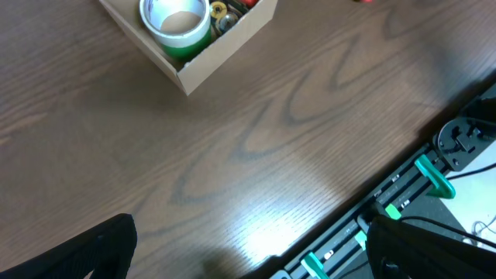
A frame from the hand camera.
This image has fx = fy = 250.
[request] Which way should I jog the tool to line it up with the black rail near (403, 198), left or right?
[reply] Right.
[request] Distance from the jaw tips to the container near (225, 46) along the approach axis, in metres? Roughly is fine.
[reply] Around 0.29 m.
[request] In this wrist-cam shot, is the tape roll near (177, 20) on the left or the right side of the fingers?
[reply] Left.
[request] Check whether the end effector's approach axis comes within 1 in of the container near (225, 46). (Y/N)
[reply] N.
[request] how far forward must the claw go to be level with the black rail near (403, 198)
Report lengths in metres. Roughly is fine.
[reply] Around 0.23 m.
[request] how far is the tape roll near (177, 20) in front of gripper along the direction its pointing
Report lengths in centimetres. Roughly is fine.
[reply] Around 37 cm.
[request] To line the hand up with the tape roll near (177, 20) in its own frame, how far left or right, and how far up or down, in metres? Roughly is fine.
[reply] Left by 0.12 m, then up by 0.07 m.
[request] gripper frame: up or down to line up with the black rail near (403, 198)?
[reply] Down.
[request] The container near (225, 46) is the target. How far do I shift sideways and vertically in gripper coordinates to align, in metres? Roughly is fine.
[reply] Left by 0.03 m, then up by 0.04 m.
